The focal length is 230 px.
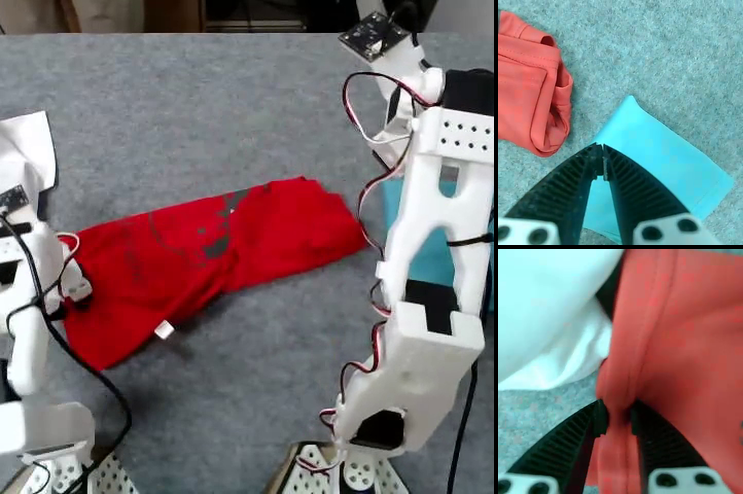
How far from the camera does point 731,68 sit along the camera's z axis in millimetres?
267

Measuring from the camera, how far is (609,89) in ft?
0.786

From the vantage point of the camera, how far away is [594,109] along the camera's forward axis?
0.790 feet

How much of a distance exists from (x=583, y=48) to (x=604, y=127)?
0.265 feet

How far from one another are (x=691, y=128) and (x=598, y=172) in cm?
17.6

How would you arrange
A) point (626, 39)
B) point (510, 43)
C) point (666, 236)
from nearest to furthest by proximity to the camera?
point (666, 236) < point (510, 43) < point (626, 39)

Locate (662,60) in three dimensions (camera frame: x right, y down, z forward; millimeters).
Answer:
(44, -65, 244)

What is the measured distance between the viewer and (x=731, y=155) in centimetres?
29.7

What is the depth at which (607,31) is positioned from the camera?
22.5 centimetres

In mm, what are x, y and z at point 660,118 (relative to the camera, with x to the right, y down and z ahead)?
(46, -4, 261)

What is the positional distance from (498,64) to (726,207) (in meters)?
0.317

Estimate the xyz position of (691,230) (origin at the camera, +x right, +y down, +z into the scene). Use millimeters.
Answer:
(23, 35, 76)

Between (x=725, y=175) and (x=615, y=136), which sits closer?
(x=615, y=136)

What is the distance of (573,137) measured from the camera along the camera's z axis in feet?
0.796

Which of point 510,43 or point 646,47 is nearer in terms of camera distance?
point 510,43

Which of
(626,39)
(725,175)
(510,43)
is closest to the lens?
(510,43)

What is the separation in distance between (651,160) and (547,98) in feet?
0.407

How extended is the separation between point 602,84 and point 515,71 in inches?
3.22

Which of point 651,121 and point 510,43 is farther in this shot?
point 651,121

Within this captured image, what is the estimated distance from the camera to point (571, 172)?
10.8 cm

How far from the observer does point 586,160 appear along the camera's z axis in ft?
0.381

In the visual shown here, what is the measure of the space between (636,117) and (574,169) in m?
0.132

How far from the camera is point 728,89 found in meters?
0.273
